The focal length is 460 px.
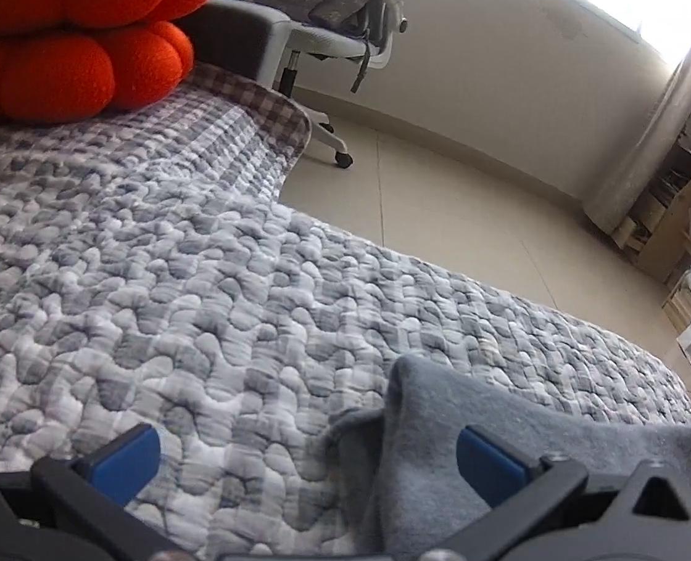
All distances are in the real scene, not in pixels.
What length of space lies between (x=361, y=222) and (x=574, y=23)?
167.4 centimetres

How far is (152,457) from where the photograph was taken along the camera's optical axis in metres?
0.117

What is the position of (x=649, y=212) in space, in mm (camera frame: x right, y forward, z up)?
(1619, 2050, 393)

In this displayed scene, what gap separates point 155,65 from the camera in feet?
1.518

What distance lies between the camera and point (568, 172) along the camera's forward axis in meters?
2.279

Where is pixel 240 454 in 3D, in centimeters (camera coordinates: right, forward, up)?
(-4.5, 18.6, -7.5)

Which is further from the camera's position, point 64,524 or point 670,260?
point 670,260

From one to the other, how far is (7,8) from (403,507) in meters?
0.552

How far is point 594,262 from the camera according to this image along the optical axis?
1.891 meters

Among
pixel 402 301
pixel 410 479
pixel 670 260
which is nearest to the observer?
pixel 410 479

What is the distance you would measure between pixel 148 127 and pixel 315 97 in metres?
1.830

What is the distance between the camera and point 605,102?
6.699ft

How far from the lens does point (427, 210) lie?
63.90 inches

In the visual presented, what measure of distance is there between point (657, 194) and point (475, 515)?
258.9cm

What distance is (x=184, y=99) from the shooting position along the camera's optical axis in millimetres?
581

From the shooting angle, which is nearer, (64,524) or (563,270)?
(64,524)

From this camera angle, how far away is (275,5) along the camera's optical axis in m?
1.329

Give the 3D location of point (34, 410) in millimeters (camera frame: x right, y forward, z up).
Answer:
(-133, 160, -54)

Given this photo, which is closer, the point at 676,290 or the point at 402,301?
the point at 402,301

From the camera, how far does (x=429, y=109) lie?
2.194m

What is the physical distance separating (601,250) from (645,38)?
48.04 inches

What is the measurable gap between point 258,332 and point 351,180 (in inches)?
54.66

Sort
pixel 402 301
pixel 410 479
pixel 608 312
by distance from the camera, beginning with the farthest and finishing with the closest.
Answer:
1. pixel 608 312
2. pixel 402 301
3. pixel 410 479
